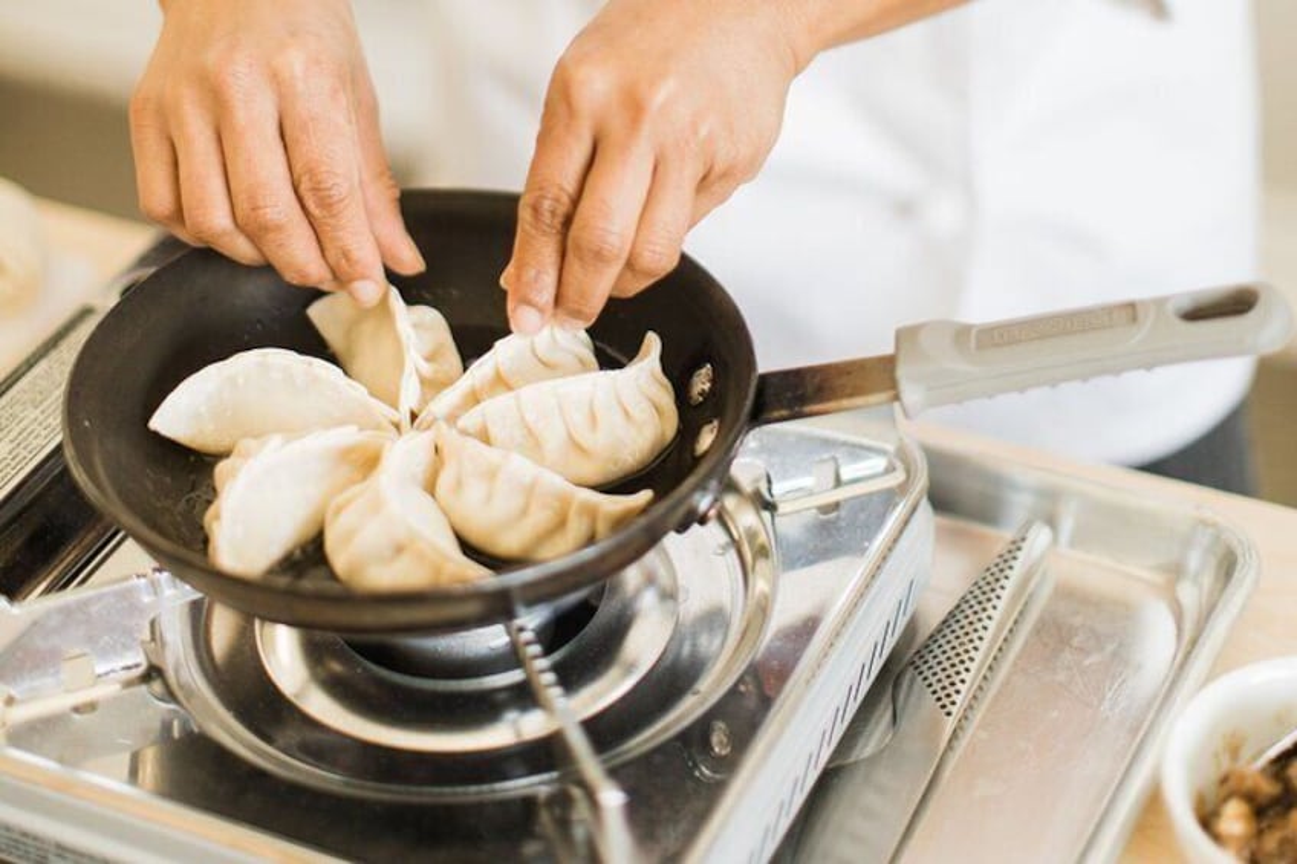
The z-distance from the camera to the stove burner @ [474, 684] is 812 mm.
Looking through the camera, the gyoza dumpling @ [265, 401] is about 858 mm away.
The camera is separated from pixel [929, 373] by 791 mm.
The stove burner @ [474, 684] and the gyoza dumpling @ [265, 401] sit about 133 mm from each other.
